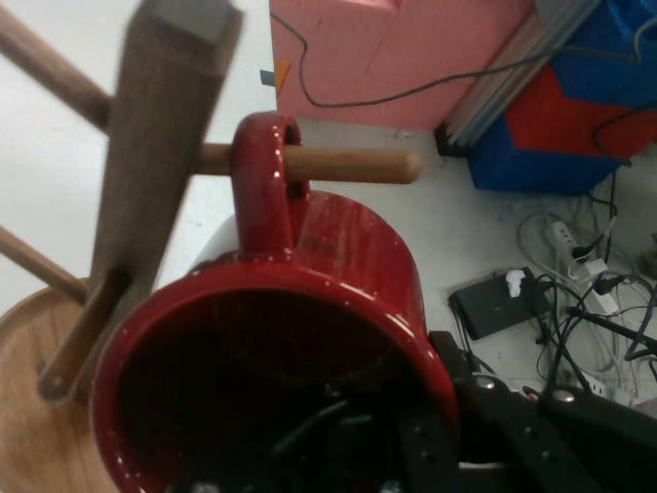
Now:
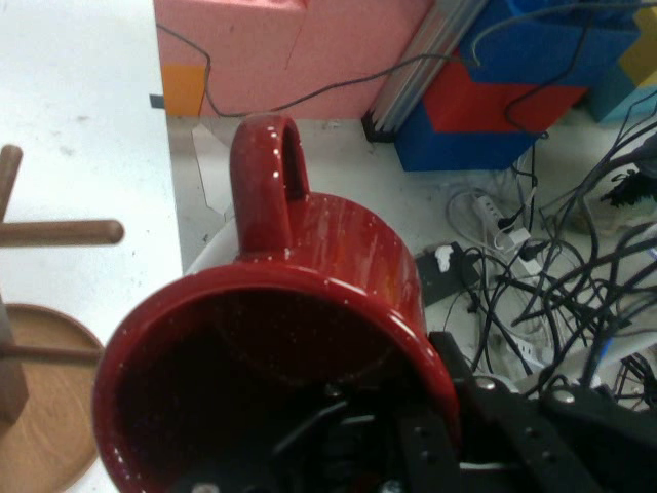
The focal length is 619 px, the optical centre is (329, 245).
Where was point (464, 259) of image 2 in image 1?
[536, 286]
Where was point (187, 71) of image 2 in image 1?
hidden
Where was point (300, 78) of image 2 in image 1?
[379, 82]
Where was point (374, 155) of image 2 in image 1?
[444, 169]
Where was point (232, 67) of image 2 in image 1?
[313, 65]
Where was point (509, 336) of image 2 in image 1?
[580, 373]
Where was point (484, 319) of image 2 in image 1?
[553, 352]
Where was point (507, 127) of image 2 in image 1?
[592, 151]
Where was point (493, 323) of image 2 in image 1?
[563, 357]
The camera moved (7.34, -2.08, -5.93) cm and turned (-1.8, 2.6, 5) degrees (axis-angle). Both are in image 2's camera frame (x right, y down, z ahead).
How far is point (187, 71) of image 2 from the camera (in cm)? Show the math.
Match in image 1: hidden, so can't triangulate
Estimated depth ~ 118.3 cm
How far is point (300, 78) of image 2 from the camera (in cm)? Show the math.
Match in image 1: (379, 82)
Lens distortion: small
With the camera's turn undone = (379, 82) rotated by (1.8, -2.6, -5) degrees = (336, 59)
Shift in x = 336 - 300 = 36 px
Pixels from centre = 336 - 329 = 7 px
Depth = (focal length * move right - pixels from centre * move ahead) / shift = (619 * 7.34 - 7 * (-5.93)) / 36 = (4543.46 - (-41.51)) / 36 = 4584.97 / 36 = 127.4 cm
